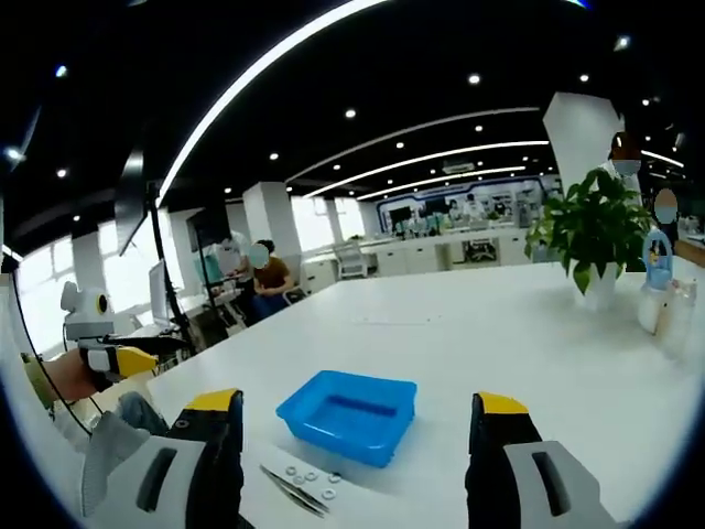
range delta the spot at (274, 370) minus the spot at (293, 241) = -3.9 m
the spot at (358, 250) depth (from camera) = 3.1 m
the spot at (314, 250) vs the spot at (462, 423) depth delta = 5.1 m
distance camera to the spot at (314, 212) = 5.4 m
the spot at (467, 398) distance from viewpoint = 0.3 m
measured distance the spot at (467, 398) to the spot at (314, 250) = 5.3 m
